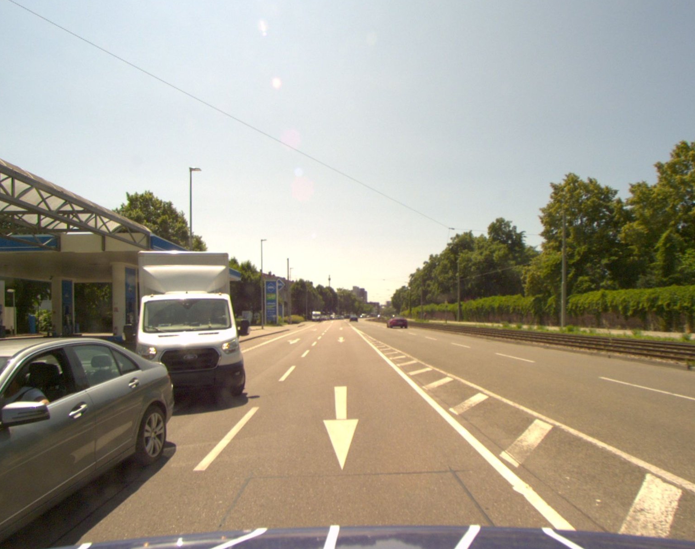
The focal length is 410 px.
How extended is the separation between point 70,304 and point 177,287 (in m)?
29.3

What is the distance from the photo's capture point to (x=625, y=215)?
4024cm

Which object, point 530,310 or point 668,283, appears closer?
point 668,283

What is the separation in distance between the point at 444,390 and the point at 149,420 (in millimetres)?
6007

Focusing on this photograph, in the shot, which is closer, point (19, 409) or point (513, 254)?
point (19, 409)

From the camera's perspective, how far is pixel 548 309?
1630 inches

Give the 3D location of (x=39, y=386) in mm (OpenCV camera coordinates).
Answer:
(-2628, 957, 3363)

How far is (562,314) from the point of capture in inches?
1562

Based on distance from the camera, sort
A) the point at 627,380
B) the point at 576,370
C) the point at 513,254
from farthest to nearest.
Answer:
the point at 513,254 → the point at 576,370 → the point at 627,380

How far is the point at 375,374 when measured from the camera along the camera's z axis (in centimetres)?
1127

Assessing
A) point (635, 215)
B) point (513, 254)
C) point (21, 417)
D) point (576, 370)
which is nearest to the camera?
point (21, 417)

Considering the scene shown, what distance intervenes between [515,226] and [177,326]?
7353 centimetres

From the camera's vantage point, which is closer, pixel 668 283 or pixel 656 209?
pixel 668 283

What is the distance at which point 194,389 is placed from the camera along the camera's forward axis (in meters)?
7.01

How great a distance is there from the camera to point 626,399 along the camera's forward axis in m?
7.74

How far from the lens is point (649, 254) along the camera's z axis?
36.9 metres

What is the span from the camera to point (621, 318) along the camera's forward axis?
104 feet

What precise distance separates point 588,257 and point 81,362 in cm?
4326

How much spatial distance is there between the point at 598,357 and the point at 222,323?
508 inches

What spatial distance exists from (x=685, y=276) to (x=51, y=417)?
36285 mm

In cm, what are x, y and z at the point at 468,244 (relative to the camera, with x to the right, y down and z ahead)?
(2278, -540, 8088)

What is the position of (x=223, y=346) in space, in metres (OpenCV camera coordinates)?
(-2.34, 1.36, 7.56)

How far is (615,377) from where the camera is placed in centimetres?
1037
